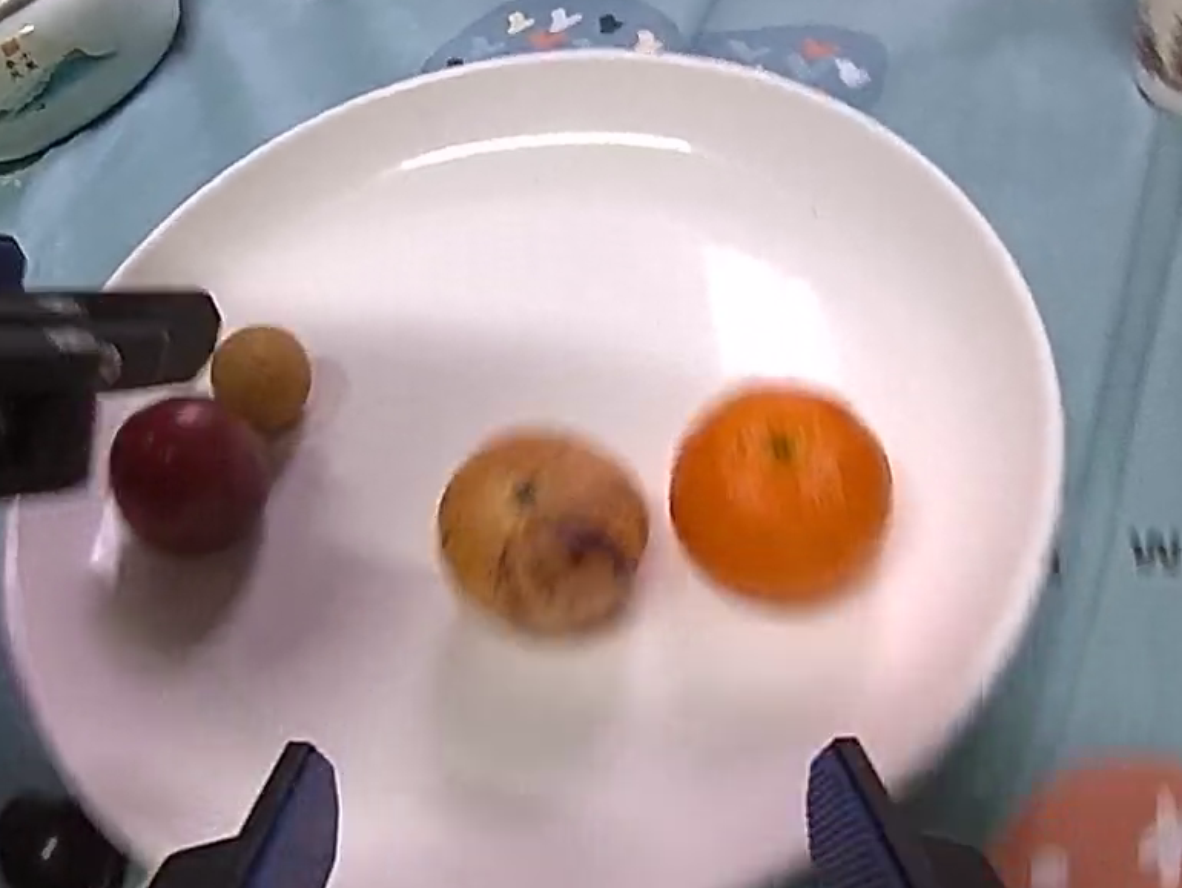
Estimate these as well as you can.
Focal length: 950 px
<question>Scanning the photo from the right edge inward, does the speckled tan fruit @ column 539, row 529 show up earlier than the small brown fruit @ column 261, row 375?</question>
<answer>Yes.</answer>
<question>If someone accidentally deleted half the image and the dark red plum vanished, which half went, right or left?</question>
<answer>Left.</answer>
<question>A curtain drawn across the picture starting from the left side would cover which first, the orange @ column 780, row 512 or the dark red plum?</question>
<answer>The dark red plum.</answer>
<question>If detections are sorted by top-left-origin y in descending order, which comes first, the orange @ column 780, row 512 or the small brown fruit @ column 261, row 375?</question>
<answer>The orange.</answer>
